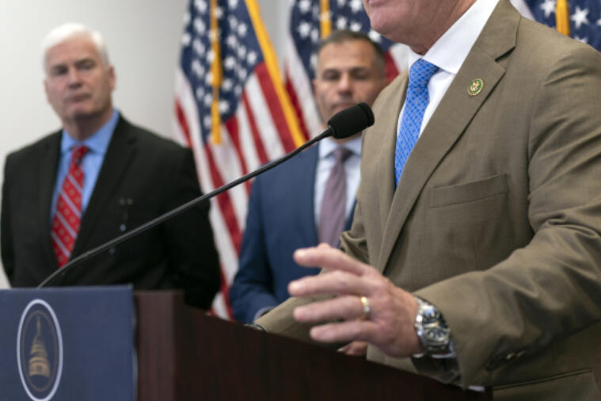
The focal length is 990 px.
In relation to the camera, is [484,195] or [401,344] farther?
[484,195]

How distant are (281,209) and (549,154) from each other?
2006 mm

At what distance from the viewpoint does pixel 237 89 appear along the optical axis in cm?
436

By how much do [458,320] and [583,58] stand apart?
496 mm

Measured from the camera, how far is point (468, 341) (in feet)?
3.60

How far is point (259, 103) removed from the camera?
423cm

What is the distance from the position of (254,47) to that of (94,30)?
2.49ft

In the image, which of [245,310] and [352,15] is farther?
[352,15]

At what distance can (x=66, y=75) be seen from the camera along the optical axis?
3.50 m

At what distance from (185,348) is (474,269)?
56cm

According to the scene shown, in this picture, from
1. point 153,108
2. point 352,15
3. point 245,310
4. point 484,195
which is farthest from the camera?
point 153,108

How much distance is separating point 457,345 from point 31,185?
8.72 ft

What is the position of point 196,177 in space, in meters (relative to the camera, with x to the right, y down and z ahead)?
(-0.37, -0.08, 3.53)

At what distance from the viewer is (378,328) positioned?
1.04 metres

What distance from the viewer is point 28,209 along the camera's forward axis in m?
3.44

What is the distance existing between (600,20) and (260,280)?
140cm

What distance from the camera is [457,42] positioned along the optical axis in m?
1.56

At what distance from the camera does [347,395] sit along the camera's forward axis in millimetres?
1068

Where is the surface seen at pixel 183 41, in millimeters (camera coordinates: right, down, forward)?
(-535, -725, 4525)

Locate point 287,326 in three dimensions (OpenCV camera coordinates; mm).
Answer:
(-19, 180, 1436)

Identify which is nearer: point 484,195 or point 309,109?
point 484,195

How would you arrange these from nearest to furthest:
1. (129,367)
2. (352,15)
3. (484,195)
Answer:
1. (129,367)
2. (484,195)
3. (352,15)

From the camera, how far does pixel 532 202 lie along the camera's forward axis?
1314 millimetres
